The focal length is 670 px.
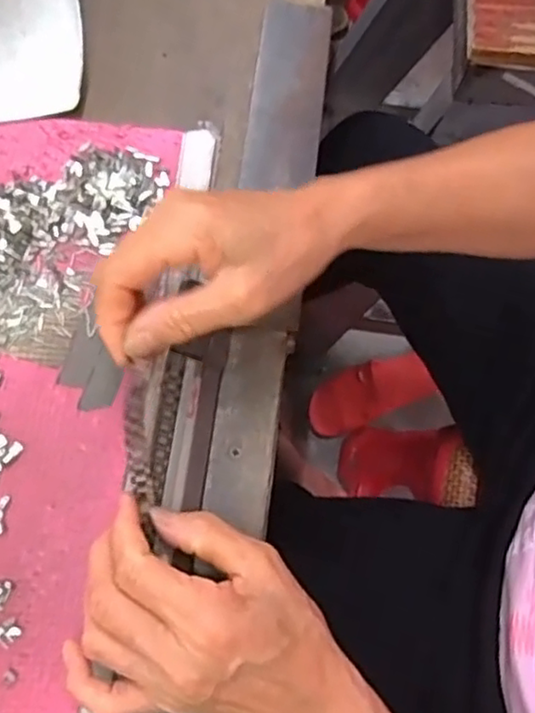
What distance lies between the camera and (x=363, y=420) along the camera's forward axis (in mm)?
1079

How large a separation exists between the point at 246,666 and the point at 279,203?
207 mm

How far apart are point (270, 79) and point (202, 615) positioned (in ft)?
1.095

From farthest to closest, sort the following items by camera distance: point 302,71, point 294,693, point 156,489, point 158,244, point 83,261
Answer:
point 302,71
point 83,261
point 156,489
point 294,693
point 158,244

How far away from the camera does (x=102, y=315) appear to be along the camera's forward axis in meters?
0.304

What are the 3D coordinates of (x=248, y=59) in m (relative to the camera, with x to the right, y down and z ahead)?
(-0.014, -0.212, 0.456)

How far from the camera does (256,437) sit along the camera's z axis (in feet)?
1.283

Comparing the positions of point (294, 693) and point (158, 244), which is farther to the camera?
point (294, 693)

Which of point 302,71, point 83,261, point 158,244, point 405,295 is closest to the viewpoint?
point 158,244

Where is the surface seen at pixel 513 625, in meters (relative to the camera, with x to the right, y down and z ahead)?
(0.154, 0.166, 0.453)

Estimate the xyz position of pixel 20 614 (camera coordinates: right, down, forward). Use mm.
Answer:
(-125, 128, 352)

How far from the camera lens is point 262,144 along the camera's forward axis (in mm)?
433

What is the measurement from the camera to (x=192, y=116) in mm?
443

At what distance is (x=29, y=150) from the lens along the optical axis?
1.382 feet

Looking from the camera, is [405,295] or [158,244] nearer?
[158,244]

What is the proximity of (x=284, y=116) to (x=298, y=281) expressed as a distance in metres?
0.181

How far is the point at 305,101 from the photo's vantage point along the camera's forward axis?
0.446 metres

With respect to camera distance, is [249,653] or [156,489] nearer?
[249,653]

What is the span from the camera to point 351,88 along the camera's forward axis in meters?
0.999

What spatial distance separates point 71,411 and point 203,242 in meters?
0.145

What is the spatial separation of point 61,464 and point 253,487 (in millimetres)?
106

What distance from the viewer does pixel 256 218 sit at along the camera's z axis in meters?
0.303

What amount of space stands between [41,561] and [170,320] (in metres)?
0.152
